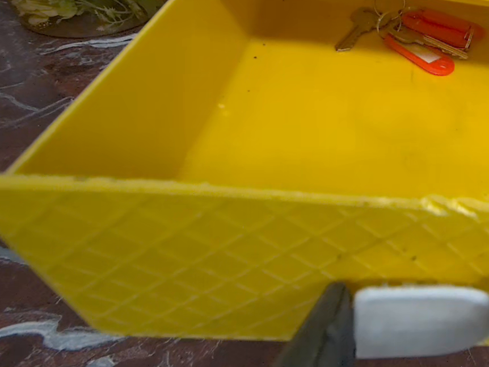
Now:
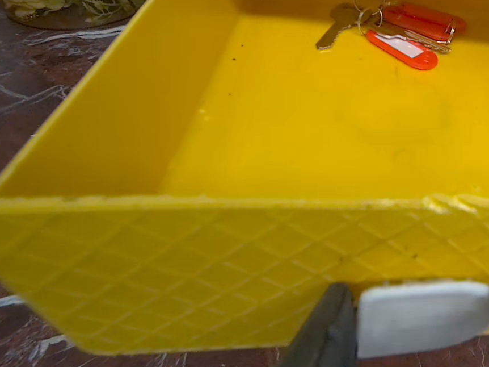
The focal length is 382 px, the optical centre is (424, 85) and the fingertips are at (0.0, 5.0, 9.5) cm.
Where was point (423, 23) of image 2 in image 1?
[442, 29]
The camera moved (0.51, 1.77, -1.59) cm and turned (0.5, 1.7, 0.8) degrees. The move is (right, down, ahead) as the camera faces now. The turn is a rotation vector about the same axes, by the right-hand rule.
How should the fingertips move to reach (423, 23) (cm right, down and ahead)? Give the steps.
In image 1: (442, 29)
Lens distortion: small, but non-square pixels can throw off triangulation
Estimated depth ≈ 23.4 cm
Right of the camera ≈ -0.1 cm
Down from the camera ≈ -3.6 cm
From the fingertips = (right, down, depth) - fingertips = (-0.1, -3.6, 23.4) - (0.0, 5.0, 9.5) = (-0.1, -8.6, 13.9) cm
If I closed now, would that point be between the fingertips? no
